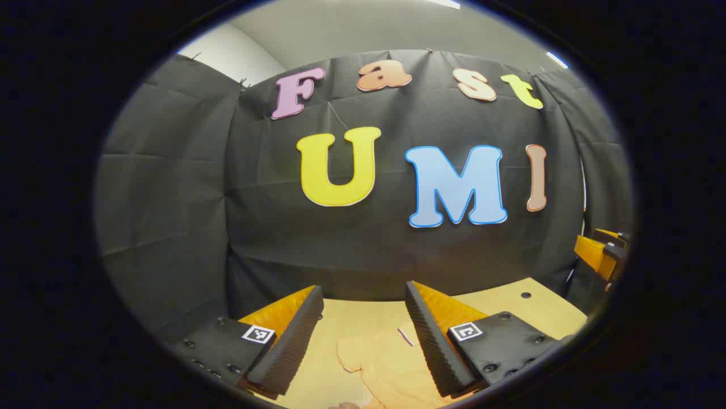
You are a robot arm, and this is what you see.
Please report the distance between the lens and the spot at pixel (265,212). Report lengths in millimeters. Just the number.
822
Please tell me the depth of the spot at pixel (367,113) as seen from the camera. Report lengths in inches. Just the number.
29.6
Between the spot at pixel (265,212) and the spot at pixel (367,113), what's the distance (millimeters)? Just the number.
746
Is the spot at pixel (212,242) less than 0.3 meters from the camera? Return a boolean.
False
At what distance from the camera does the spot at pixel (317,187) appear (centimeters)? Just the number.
77.6
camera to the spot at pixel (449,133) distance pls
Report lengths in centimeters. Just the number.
65.2
